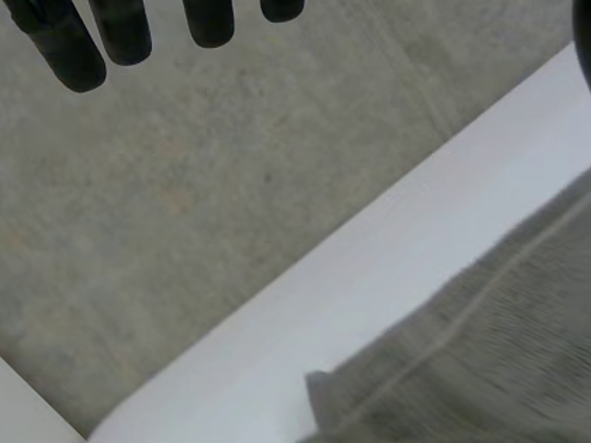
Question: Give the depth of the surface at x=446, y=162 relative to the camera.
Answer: Approx. 60.1 cm

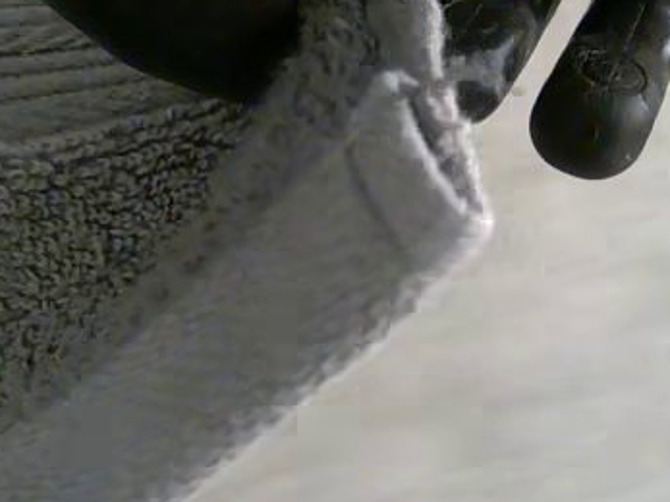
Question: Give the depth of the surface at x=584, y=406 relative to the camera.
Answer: Approx. 63.1 cm

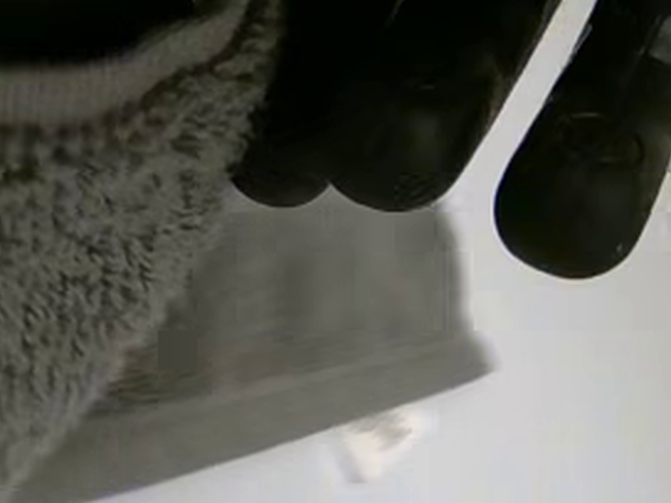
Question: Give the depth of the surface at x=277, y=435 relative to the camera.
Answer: Approx. 29.6 cm

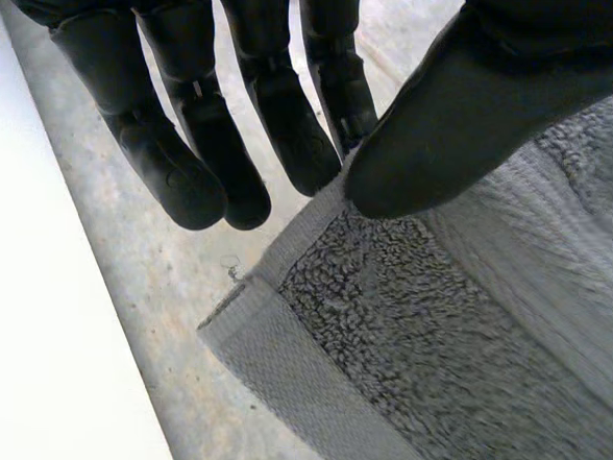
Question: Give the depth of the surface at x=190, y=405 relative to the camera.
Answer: Approx. 47.7 cm

